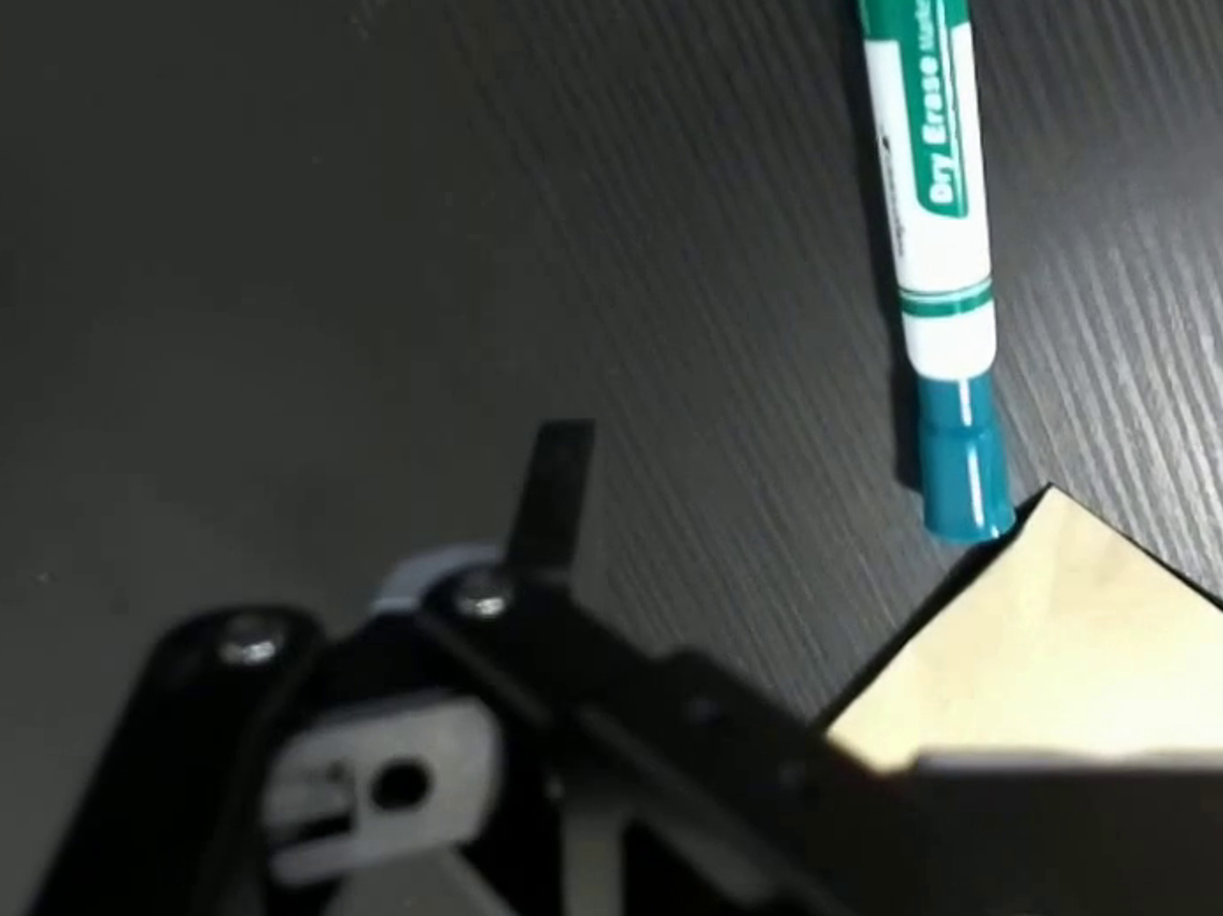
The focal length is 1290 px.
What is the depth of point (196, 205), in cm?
25.0
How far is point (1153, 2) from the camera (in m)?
0.24
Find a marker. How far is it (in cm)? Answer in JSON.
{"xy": [940, 212], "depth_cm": 23.4}
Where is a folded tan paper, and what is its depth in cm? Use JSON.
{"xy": [1098, 673], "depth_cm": 28.4}
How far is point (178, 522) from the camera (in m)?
0.27
